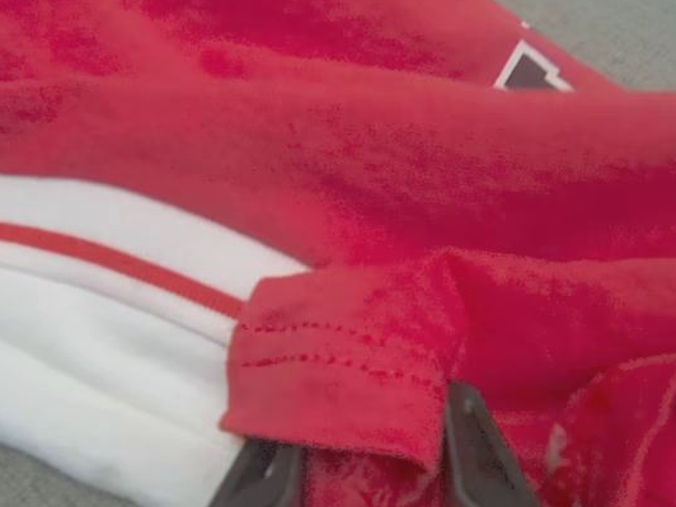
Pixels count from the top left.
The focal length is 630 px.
[request] Taking 9.9 centimeters as the threshold, is the spot at 203,4 beyond it from the camera? Return a boolean.
[reply] true
[request] how far is the spot at 40,6 from the spot at 353,1 in real life
In cm, please.
[reply] Approximately 6.0 centimeters.
[request] Compute the depth of the spot at 228,48 in camera coordinates. In cm, please.
[reply] The depth is 13.4 centimeters.
